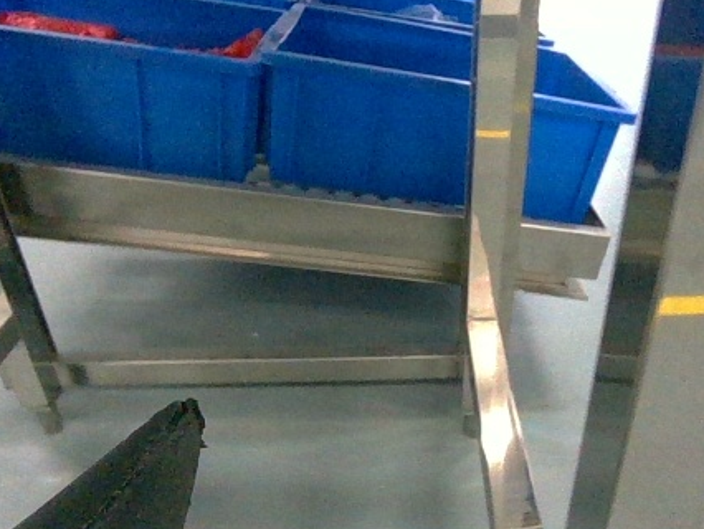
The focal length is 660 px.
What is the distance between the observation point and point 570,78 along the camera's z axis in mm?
1065

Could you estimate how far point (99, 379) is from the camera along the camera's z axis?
0.96m

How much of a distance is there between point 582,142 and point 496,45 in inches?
10.76

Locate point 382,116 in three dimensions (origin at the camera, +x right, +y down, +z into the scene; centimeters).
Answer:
(4.0, -18.8, 84.6)

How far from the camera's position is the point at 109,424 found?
0.93m

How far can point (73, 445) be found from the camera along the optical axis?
90.0 cm

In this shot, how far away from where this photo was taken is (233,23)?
1100mm

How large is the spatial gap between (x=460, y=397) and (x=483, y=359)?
0.24 metres

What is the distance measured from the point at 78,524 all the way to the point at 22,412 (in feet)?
3.27

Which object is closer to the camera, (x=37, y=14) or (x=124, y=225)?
(x=124, y=225)

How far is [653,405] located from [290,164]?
727 millimetres

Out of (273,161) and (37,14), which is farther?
(37,14)

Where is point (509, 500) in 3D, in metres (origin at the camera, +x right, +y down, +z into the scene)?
(0.133, 0.199, 0.549)

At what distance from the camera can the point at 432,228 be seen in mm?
857

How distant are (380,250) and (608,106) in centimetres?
34.9

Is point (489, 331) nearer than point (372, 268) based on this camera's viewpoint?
Yes

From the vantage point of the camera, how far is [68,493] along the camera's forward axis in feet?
0.27

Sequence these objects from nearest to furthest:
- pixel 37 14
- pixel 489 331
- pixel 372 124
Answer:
pixel 489 331 → pixel 372 124 → pixel 37 14

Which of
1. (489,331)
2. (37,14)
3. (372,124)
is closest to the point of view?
(489,331)

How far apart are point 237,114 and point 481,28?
1.152 feet

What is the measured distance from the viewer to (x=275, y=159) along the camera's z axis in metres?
0.88

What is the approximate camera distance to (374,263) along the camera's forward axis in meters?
0.89

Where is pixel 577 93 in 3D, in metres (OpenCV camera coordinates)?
(0.353, -0.268, 1.016)
